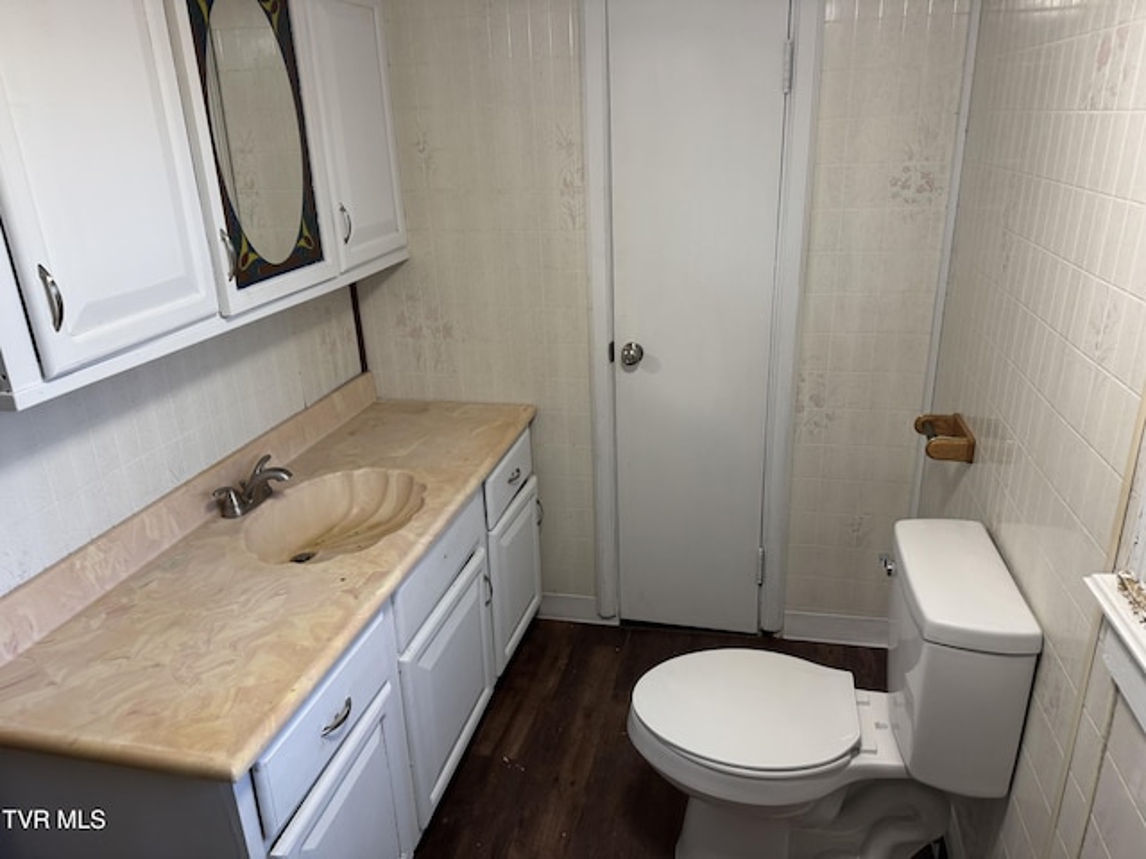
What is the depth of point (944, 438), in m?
1.814
